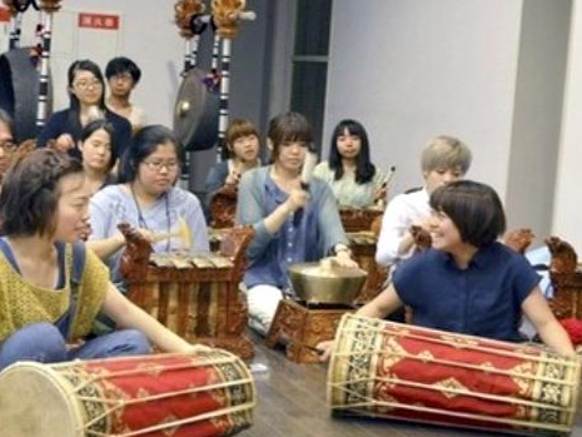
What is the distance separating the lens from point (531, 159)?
23.5ft

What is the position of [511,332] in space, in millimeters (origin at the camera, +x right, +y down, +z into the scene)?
(668, 346, 4074)

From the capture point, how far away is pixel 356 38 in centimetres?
922

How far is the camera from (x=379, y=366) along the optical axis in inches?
147

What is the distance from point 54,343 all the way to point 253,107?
8.32 m

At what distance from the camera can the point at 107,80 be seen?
797 cm

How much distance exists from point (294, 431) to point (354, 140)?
296 cm

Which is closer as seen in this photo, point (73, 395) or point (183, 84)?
point (73, 395)

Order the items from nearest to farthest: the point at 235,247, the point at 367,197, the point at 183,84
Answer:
1. the point at 235,247
2. the point at 367,197
3. the point at 183,84

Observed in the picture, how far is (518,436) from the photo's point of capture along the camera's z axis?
382 cm

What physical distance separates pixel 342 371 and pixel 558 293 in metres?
1.60

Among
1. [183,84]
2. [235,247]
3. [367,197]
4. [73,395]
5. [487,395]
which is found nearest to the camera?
[73,395]

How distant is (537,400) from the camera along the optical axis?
147 inches

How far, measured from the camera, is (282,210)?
16.3 ft

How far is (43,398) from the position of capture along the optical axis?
3092 mm

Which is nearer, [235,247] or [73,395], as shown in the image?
[73,395]

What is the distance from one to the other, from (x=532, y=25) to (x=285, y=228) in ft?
8.28

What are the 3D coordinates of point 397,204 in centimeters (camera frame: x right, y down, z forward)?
(40, -5, 510)

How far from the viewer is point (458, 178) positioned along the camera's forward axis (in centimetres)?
501

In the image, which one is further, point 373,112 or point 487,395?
point 373,112

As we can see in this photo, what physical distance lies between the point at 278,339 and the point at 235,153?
6.62 feet

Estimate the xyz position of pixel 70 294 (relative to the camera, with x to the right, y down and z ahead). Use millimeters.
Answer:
(-566, 196, 3488)

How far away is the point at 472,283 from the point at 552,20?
3.46 metres
